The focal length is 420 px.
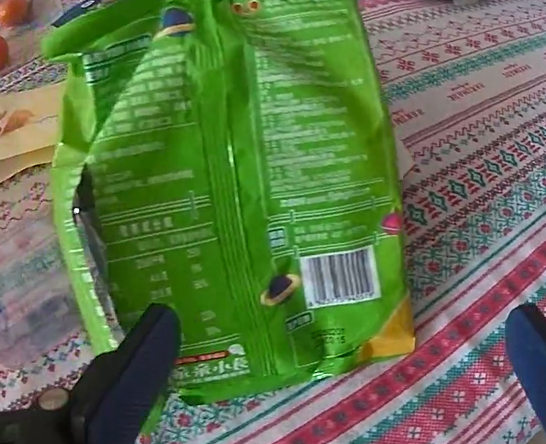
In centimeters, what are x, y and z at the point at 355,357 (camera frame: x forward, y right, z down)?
(18.8, 3.7, 6.4)

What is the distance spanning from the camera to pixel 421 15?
35.9 cm

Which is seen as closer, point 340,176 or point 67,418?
point 67,418

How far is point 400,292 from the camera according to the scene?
7.26 inches

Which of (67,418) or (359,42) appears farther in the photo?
(359,42)

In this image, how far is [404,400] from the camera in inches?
7.24

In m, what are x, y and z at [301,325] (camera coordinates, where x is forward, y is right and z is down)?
(0.181, 0.011, 0.045)

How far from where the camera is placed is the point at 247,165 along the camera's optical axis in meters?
0.16

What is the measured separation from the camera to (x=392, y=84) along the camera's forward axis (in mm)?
303

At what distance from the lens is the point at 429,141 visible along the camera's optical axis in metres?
0.27

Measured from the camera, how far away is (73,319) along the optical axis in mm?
214

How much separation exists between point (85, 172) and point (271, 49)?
8.6 cm

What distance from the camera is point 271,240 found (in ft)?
0.57

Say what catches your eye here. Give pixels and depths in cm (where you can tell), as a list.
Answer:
- patterned tablecloth [531,147]: 26.3 cm
- green snack bag [235,174]: 16.2 cm
- clear plastic container [15,312]

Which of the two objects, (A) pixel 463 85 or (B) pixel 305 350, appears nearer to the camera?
(B) pixel 305 350

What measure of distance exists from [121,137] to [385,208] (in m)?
0.11

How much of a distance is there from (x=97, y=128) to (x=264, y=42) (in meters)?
0.07

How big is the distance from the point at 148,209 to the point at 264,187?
46mm
